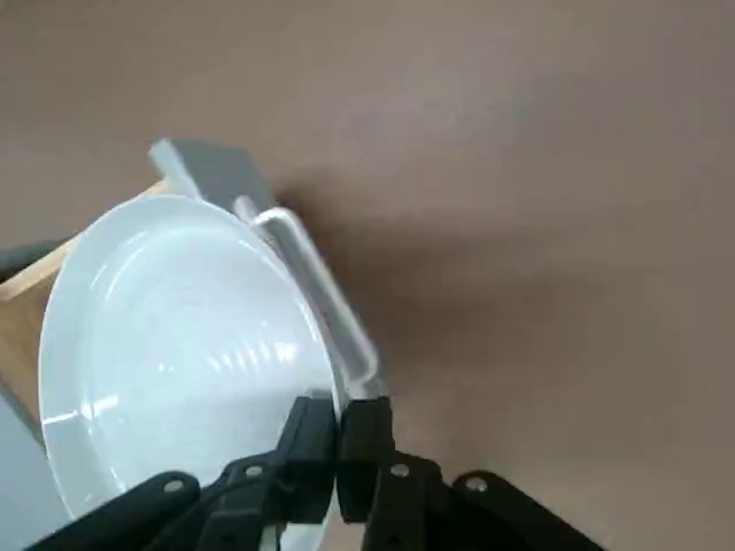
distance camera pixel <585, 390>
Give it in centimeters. 62.5
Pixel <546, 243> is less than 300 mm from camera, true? Nope
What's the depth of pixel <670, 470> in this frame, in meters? 0.638
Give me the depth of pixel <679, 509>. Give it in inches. 25.7
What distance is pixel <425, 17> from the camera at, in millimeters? 531
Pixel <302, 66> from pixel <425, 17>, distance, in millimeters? 162
